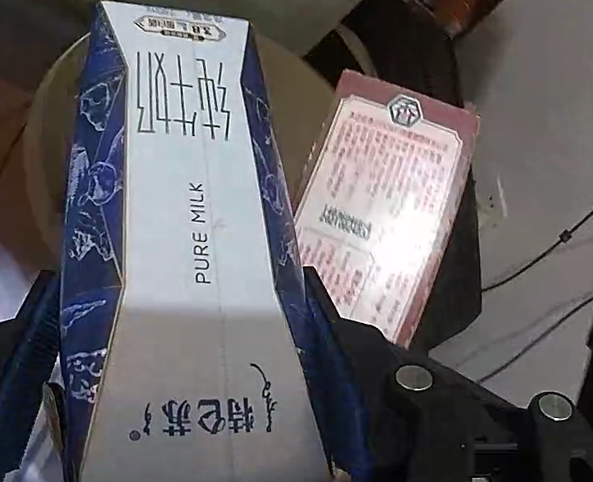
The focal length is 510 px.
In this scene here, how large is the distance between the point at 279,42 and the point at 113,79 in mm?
280

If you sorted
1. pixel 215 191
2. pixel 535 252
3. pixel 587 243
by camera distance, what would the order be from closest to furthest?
pixel 215 191 < pixel 587 243 < pixel 535 252

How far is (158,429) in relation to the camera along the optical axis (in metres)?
0.08

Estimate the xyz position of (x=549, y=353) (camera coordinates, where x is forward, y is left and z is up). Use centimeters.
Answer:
(65.9, -37.5, -17.3)

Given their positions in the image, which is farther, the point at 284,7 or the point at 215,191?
the point at 284,7

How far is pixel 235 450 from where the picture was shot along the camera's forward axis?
0.276ft

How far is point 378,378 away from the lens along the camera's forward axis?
0.09m

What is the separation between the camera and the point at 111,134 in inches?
3.97

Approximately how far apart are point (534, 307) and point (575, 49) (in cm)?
45.4

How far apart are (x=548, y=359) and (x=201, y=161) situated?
2.317 feet

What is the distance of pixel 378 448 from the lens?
0.07 meters

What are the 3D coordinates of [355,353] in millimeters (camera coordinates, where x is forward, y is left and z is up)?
(91, -11, -21)

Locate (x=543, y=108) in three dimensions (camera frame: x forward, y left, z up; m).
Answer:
(0.820, -0.463, 0.215)

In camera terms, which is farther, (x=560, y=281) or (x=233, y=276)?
(x=560, y=281)

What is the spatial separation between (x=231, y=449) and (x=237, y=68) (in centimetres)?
9.0

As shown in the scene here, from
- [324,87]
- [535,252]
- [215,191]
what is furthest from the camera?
[535,252]

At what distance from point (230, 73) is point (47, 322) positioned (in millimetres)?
74

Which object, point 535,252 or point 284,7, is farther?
point 535,252

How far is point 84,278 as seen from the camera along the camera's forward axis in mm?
89

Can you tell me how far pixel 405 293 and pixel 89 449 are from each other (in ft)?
0.35

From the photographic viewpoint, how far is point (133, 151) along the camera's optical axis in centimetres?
9.9

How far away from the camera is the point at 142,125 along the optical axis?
10.3cm

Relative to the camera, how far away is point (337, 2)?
1.100 feet
